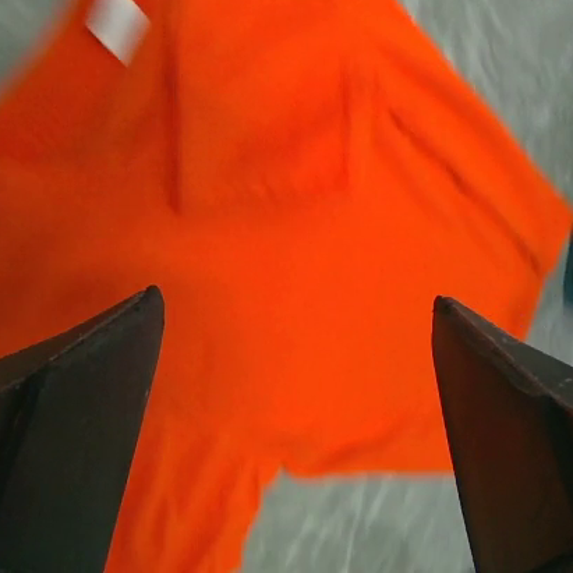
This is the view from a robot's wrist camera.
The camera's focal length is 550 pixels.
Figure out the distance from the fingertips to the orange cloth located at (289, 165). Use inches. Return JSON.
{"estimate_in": 7.7}
